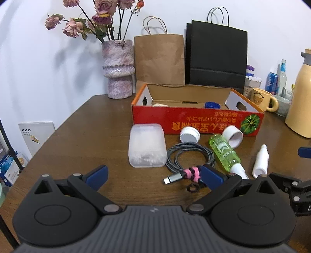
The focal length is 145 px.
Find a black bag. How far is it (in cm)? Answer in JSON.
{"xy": [217, 56], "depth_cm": 47.7}
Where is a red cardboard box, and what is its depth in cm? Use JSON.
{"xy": [196, 122], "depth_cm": 31.0}
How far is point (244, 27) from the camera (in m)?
0.48
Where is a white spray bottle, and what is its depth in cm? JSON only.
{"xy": [261, 161], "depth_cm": 20.4}
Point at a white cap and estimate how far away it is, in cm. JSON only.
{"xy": [189, 134], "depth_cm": 27.7}
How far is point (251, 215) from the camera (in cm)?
4.5
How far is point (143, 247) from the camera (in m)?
0.04
